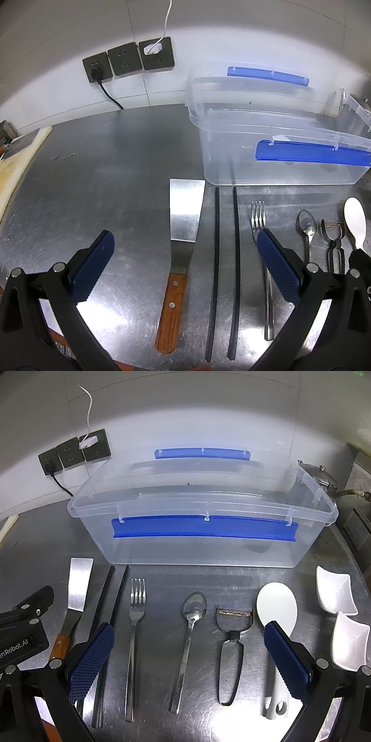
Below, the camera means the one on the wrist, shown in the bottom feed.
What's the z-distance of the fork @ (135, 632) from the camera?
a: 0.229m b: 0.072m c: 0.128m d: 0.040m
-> a
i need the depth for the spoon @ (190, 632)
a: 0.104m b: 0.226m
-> b
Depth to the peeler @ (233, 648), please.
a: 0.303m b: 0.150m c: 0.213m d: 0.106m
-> c
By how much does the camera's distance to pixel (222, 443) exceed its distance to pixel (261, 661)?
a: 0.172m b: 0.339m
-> a
